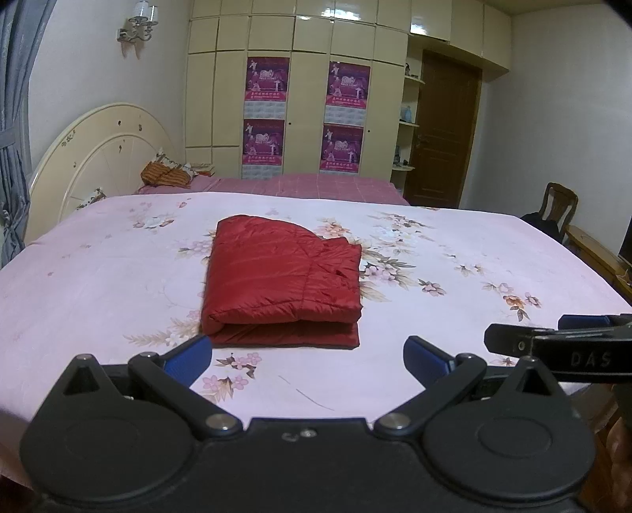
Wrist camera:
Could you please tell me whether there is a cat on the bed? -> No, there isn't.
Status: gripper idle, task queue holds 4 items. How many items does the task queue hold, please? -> 4 items
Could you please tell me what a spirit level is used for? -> A spirit level is used to check whether a surface is perfectly horizontal or vertical.
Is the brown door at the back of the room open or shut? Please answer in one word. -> Shut
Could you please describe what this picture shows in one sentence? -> A gripper is in front of a bed with a floral cover and a red quilted item on it, in a room with cream cabinets and a brown door.
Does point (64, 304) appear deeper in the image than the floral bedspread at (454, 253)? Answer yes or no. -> no
